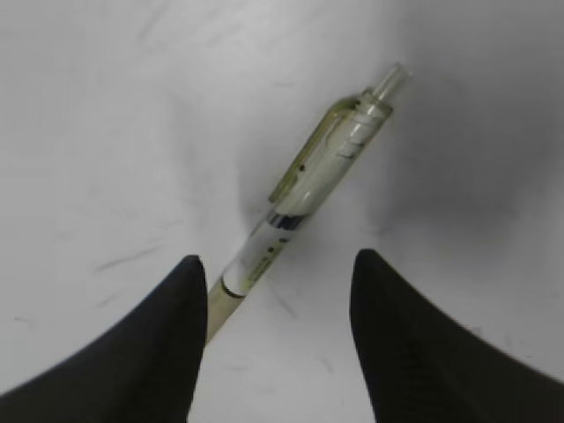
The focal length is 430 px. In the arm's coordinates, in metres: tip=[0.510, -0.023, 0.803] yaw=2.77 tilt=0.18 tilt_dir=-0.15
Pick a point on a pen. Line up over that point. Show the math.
Pen: pixel (355, 118)
Going straight down, the gripper lands at: (290, 242)
Error right in the image ≈ 0.017 m
Error up in the image ≈ 0.041 m
Image right, in the arm's axes = (cos(yaw), sin(yaw)) = (cos(2.77), sin(2.77)) = (-0.932, 0.363)
Image up, in the arm's axes = (-sin(yaw), cos(yaw)) = (-0.363, -0.932)
Move = error right * image right + error up * image up = 0.017 * (-0.932, 0.363) + 0.041 * (-0.363, -0.932) = (-0.031, -0.032) m
New position = tip + move = (0.510, -0.023) + (-0.031, -0.032) = (0.479, -0.055) m
Distance to move = sqrt((-0.031)^2 + (-0.032)^2) = 0.045 m
Already lined up (within 0.02 m)? 0.045 >= 0.02, so no
